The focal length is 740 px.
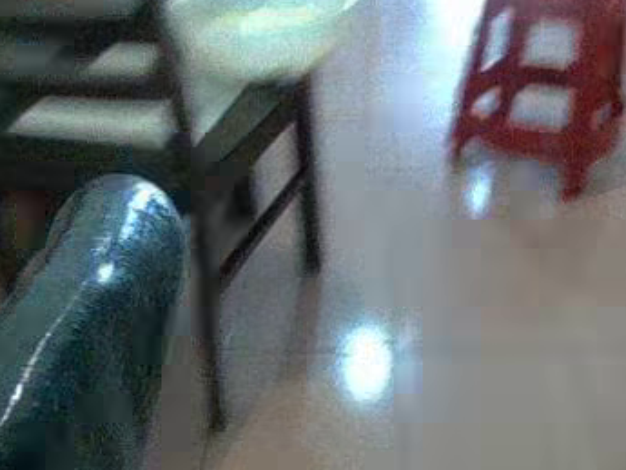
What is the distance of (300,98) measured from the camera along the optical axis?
1.072 meters

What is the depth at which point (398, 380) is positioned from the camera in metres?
1.110

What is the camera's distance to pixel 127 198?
0.095 m

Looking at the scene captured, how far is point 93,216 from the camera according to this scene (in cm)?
9.0

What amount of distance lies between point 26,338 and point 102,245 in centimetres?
1.8

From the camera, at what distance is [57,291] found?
7.4 centimetres

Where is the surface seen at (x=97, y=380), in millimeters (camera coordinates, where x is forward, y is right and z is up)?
(71, -20, -14)

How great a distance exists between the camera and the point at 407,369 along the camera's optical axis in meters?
1.128

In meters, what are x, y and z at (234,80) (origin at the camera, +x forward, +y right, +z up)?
(0.992, -0.103, 0.207)

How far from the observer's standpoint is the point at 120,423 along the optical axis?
77mm

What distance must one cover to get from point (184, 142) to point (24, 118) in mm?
226

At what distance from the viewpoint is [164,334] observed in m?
0.093

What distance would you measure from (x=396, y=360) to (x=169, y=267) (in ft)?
3.536

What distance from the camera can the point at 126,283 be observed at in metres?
0.080

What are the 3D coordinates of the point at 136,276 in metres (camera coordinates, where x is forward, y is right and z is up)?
(0.083, -0.019, -0.005)
